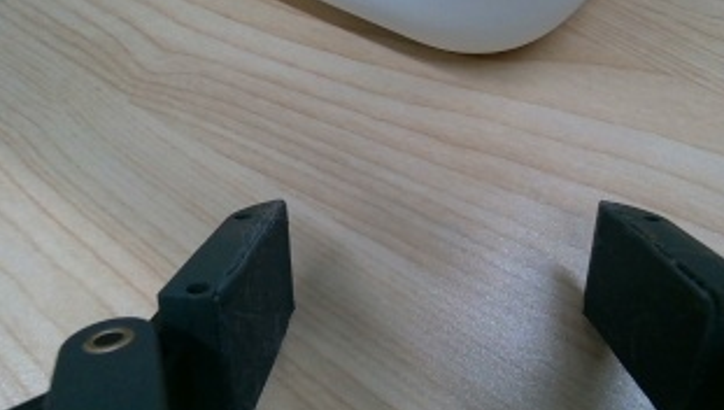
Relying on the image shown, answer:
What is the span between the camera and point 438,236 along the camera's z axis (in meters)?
0.112

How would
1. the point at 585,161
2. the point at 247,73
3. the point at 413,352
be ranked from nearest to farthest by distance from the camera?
the point at 413,352 → the point at 585,161 → the point at 247,73

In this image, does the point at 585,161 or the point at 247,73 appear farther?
the point at 247,73

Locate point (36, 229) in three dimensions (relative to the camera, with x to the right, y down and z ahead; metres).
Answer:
(-0.074, 0.006, 0.120)

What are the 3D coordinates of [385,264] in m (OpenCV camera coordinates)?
(0.005, 0.013, 0.110)

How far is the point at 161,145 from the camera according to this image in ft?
0.426

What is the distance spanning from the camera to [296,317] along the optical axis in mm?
105

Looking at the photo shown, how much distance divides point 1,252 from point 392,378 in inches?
3.57

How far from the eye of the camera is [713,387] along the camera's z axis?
0.057 m

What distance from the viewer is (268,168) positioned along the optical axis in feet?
0.408

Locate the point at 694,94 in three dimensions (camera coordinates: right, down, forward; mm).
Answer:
(89, -29, 129)

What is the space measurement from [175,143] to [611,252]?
0.103m

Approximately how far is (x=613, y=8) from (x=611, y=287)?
4.07 inches

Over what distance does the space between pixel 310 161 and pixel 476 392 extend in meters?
0.065

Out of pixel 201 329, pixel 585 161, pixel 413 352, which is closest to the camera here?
pixel 201 329

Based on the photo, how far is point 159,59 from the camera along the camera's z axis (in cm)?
14.6

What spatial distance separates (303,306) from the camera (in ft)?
0.348

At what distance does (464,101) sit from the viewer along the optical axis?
0.132 m

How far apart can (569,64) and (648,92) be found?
0.022 m

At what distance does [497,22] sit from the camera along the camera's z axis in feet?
0.397

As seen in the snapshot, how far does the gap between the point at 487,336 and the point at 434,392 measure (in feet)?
0.051

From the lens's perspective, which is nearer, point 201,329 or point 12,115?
point 201,329
